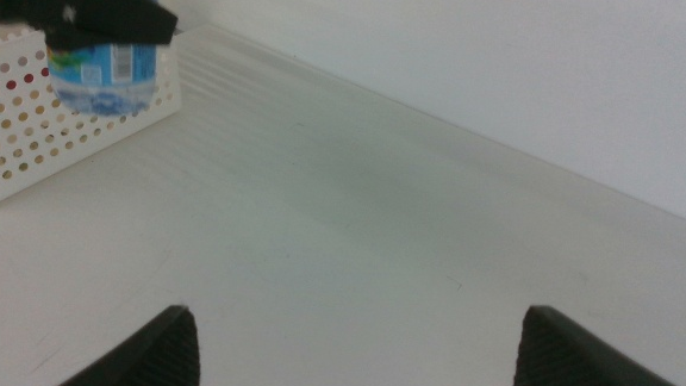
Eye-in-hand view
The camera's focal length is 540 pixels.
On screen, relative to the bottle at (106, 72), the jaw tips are lower.
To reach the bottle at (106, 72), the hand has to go left.
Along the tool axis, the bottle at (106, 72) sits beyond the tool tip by 21.8 cm.
